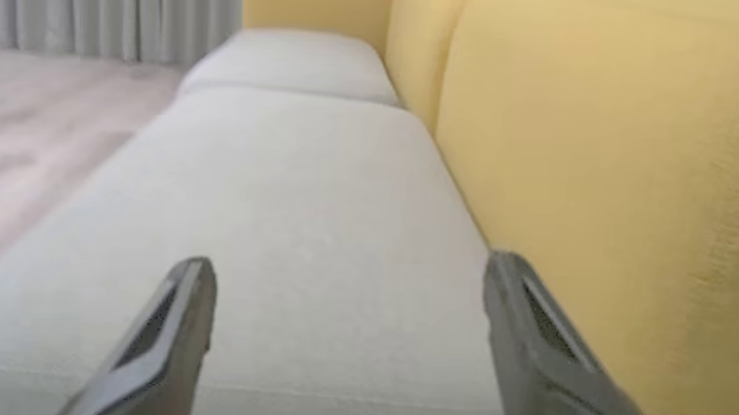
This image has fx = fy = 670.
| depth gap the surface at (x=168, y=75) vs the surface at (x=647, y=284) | 2698 mm. |
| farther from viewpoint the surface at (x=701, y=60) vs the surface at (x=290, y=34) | The surface at (x=290, y=34). |
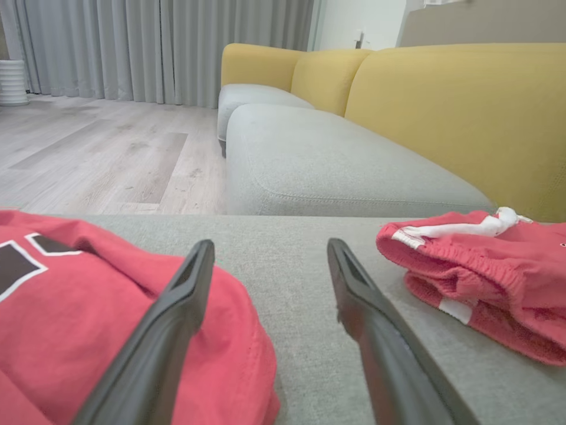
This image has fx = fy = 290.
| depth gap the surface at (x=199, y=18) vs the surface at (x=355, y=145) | 2166 mm. |
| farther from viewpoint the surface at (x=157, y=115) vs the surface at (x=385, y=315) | The surface at (x=157, y=115). |
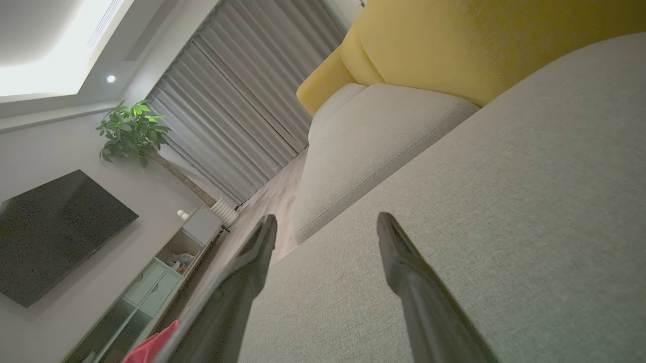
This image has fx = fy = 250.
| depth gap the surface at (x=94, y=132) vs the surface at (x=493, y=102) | 2439 mm. |
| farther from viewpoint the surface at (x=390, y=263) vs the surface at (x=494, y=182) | The surface at (x=494, y=182). |
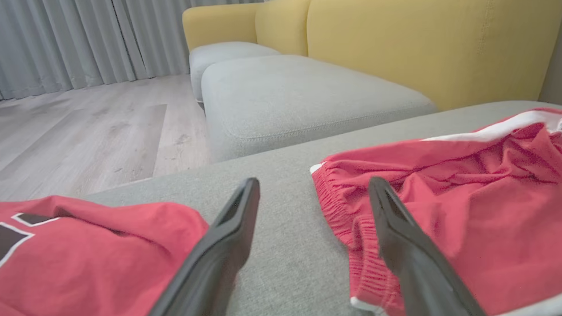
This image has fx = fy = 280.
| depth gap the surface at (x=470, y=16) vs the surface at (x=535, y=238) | 425 mm. |
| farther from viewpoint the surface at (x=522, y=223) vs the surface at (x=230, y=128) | The surface at (x=230, y=128). |
